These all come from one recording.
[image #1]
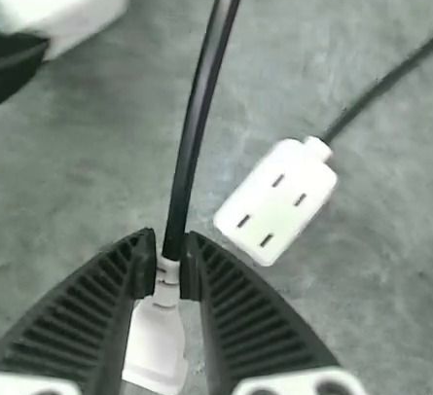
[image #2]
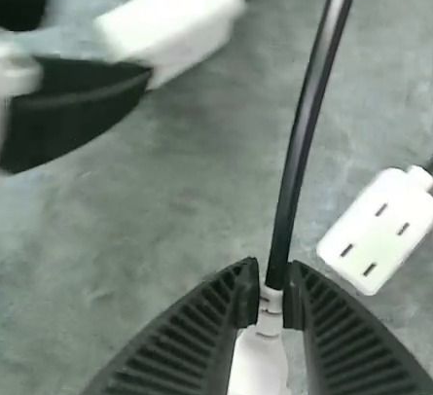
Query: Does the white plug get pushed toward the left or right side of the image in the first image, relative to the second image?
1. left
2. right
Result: 1
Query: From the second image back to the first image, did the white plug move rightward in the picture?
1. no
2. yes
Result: 1
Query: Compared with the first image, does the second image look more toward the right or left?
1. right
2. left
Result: 2
